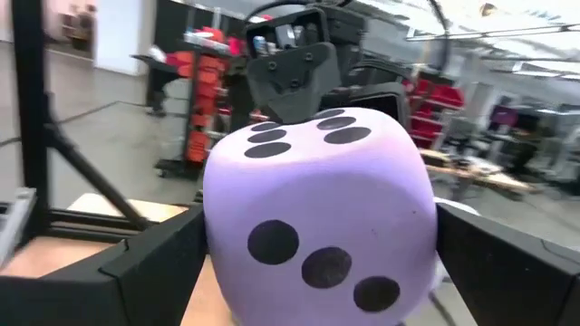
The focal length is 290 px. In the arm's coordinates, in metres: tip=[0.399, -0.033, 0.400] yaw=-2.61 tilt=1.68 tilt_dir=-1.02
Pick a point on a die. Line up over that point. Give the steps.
Die: at (319, 204)
Where the gripper would land: (319, 214)
Gap right in the image ~ -0.005 m
Gap up in the image ~ -0.016 m, after correcting for the viewing angle (in raw pixels, the point is above the landing spot)
Image right, in the arm's axes = (cos(yaw), sin(yaw)) = (cos(-2.61), sin(-2.61)) = (-0.862, -0.507)
Image up, in the arm's axes = (-sin(yaw), cos(yaw)) = (0.507, -0.862)
Move = gap right * image right + gap up * image up = -0.005 * (-0.862, -0.507) + (-0.016) * (0.507, -0.862) = (-0.004, 0.016) m
New position = tip + move = (0.399, -0.033) + (-0.004, 0.016) = (0.395, -0.017) m
Distance to move = sqrt((-0.004)**2 + 0.016**2) = 0.016 m
Lined up before moving (within 0.02 m)? 0.016 < 0.02, so yes
